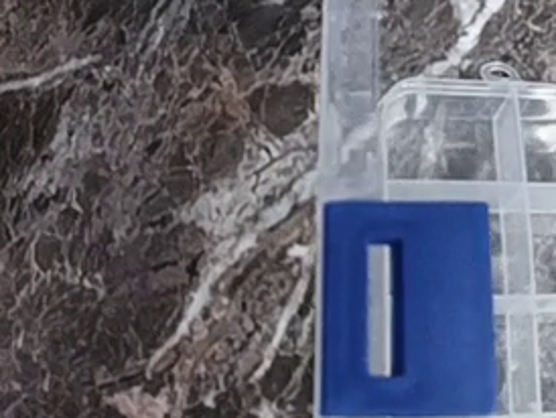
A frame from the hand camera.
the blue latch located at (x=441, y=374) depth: 7.1 centimeters
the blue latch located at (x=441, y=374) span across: 1.9 centimeters
